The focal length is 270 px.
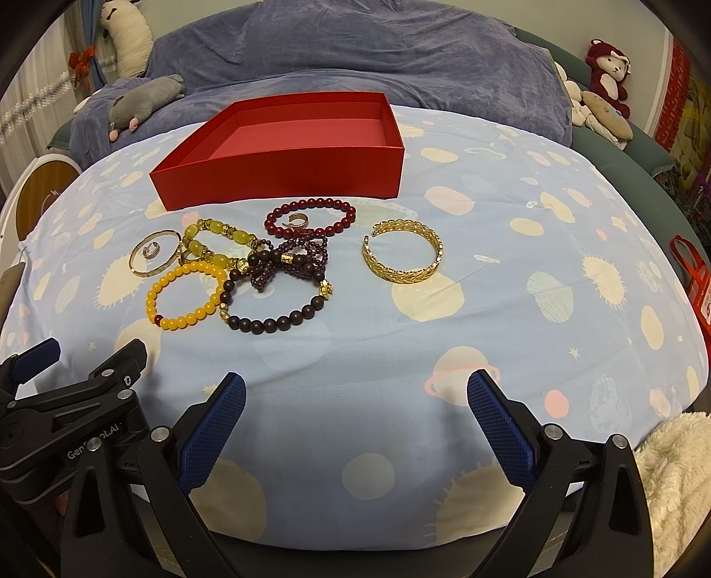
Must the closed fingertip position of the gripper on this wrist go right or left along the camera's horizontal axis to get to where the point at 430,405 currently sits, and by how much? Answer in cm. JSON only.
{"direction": "right", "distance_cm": 3.6}

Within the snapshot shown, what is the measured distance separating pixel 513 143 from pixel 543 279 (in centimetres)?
33.4

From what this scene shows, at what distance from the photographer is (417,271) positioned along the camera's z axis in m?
0.175

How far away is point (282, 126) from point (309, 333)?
353 millimetres

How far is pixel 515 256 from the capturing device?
194mm

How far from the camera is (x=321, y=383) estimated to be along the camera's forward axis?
13.7 cm

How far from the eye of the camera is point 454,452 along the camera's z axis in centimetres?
11.5

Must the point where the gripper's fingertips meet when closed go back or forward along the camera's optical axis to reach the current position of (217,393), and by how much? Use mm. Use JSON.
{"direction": "back", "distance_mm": 39}

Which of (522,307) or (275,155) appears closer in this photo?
(522,307)

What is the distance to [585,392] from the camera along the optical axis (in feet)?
0.418

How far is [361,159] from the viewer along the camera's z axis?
200 mm

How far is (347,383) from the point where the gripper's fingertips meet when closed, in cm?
1.2

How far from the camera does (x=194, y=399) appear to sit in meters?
0.127

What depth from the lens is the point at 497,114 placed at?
29.29 inches

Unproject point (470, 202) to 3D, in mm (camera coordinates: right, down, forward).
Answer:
(108, -93, 236)

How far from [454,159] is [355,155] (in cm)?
16.6

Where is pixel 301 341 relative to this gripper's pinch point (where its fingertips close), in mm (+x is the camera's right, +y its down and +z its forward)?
(-32, -13, 22)

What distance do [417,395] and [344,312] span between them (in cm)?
6.4

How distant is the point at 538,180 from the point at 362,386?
34.9 cm

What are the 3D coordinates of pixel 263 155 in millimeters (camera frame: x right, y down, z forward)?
(-76, -117, 193)

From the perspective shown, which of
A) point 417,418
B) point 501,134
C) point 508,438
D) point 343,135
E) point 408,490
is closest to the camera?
point 508,438

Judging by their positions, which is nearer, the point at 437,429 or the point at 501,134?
the point at 437,429

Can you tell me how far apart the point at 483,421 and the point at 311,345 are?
0.318 feet

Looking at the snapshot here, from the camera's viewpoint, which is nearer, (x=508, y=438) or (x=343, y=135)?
(x=508, y=438)

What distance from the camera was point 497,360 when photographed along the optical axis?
0.471 feet

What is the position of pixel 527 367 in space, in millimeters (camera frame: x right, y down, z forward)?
(103, 41, 140)

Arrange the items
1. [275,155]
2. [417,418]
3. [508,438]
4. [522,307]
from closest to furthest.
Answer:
1. [508,438]
2. [417,418]
3. [522,307]
4. [275,155]
